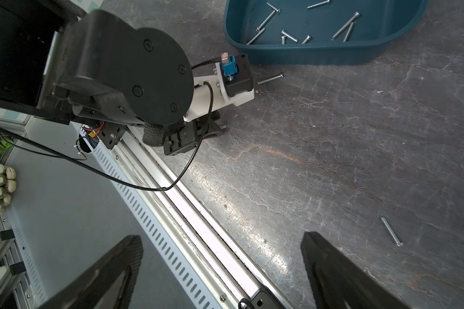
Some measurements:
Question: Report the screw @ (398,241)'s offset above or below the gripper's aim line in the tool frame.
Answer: down by 4 inches

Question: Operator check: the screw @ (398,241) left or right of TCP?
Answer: right

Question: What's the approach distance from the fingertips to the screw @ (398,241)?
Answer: 3 inches

